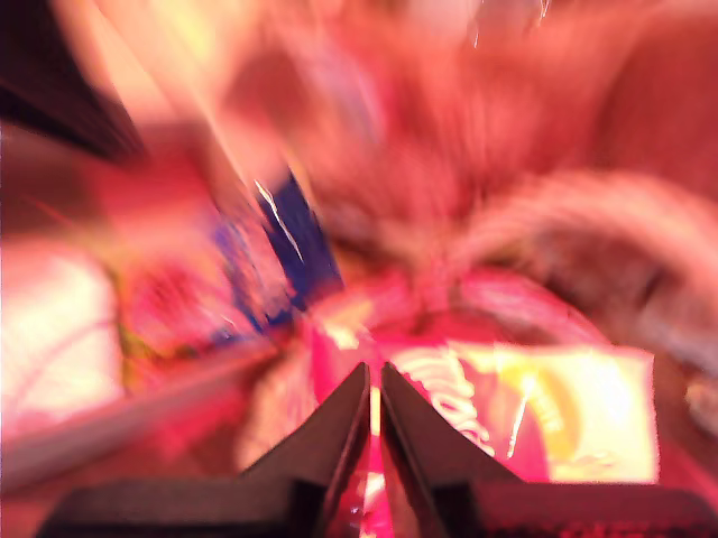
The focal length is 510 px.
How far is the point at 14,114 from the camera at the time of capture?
0.205 metres

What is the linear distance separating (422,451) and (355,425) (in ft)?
0.050

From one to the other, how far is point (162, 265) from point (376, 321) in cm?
17.3

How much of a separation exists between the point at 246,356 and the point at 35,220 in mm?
202

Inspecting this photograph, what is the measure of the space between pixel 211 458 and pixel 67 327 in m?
0.130

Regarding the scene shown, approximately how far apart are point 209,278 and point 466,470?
0.937ft

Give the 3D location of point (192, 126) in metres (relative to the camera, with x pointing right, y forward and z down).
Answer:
(-0.136, 0.397, -0.114)

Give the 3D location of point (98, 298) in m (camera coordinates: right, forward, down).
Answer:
(-0.187, 0.356, 0.019)

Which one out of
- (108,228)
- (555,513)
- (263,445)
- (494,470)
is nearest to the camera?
(555,513)

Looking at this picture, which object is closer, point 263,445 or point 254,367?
point 263,445

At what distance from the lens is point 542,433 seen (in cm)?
22.3

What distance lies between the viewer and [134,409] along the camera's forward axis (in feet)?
0.899

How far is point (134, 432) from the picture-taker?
0.304m

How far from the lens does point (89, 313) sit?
0.348 m

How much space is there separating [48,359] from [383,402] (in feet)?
0.981

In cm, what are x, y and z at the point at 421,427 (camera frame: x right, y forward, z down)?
(1.0, 9.5, 2.9)

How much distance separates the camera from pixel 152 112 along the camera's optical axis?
1.263 ft

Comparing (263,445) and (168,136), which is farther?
(168,136)

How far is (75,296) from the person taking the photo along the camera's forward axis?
13.87 inches

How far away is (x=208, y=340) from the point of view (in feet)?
1.068

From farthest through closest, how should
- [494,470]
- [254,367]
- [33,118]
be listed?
[254,367], [33,118], [494,470]

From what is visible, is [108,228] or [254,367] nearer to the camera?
[254,367]

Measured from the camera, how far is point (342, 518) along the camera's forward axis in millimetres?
86
